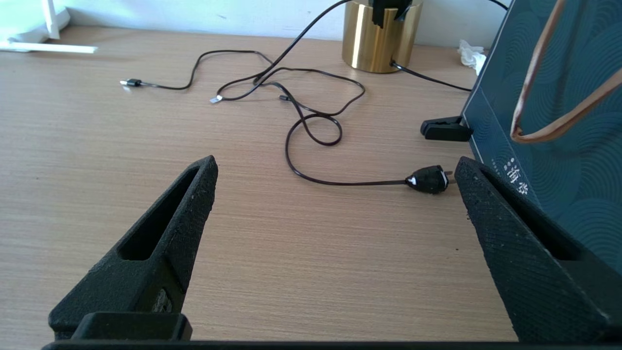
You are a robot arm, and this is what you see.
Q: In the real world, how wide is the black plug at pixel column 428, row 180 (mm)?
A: Around 30mm across.
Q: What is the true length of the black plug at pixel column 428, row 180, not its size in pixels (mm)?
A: It comes to about 49mm.
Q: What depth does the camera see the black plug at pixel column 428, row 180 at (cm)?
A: It's 35.3cm away.
